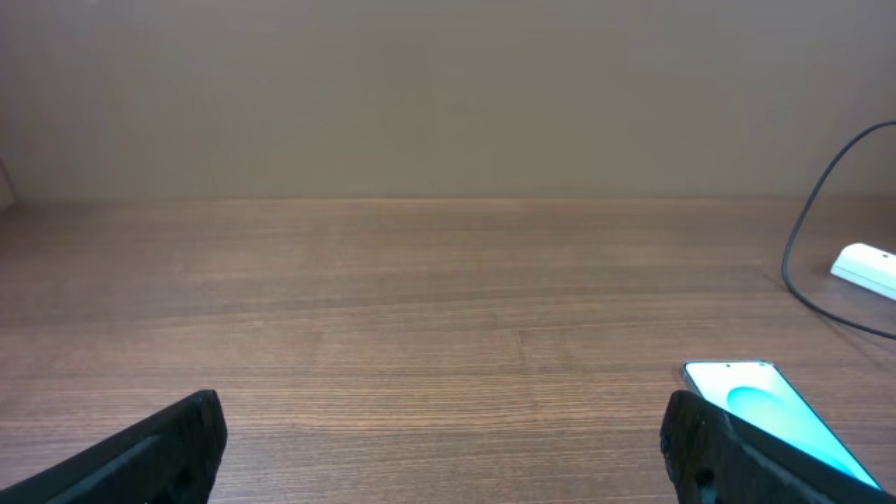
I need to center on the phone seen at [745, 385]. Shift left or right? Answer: right
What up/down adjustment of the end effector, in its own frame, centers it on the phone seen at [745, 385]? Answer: down by 15.8 cm
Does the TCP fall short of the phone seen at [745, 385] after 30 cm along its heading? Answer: no
